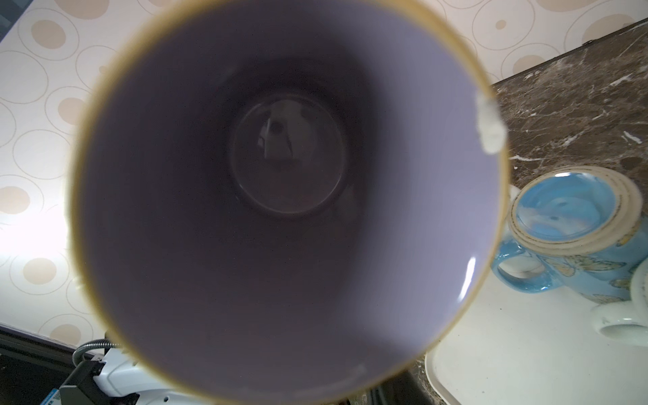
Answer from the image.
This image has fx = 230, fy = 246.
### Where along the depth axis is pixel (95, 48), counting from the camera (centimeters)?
53.2 cm from the camera.

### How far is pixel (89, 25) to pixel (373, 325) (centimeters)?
They're about 83.7 cm apart.

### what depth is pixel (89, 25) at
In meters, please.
Approximately 0.527 m.

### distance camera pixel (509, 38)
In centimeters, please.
46.6 cm, roughly.

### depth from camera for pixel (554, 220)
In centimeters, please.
Roughly 19.6 cm from the viewpoint.

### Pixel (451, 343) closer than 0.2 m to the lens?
No.

